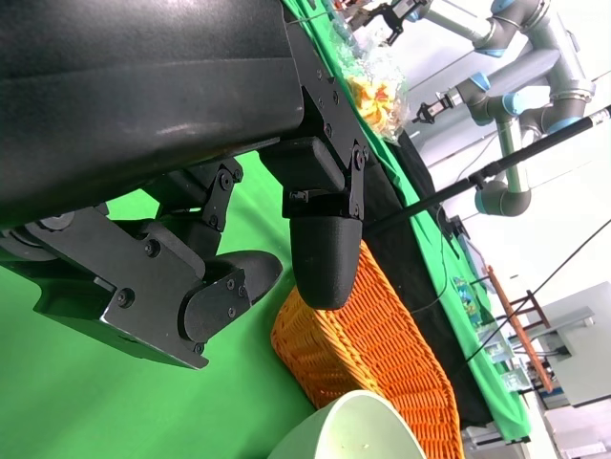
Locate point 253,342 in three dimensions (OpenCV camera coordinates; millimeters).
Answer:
(-54, 103, 346)

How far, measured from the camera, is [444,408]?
45.5 cm

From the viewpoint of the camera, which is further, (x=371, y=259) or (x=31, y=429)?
(x=371, y=259)

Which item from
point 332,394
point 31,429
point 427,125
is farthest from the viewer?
point 427,125

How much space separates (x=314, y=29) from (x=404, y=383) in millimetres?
736

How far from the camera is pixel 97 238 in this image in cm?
7.3

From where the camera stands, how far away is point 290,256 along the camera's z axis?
1.561 ft

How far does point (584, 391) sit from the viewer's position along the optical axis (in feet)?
3.963

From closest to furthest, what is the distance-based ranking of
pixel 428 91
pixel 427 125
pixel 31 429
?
pixel 31 429, pixel 427 125, pixel 428 91

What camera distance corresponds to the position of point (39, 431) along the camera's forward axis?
182 millimetres

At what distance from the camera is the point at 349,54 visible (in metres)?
0.882

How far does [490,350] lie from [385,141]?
632mm

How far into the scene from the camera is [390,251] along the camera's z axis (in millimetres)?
930

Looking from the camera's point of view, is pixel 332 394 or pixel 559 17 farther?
pixel 559 17

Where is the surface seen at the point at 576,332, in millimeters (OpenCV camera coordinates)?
(1005, 387, 1408)

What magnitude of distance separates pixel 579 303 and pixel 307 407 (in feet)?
5.254

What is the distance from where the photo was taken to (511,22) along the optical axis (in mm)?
1410

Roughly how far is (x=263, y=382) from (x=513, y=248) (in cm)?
201.4

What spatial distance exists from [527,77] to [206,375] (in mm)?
1700

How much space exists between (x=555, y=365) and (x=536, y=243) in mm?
797

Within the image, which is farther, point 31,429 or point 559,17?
point 559,17

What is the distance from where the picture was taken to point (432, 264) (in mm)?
943

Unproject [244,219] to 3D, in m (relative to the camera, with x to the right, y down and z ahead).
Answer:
(-0.076, -0.013, 0.424)
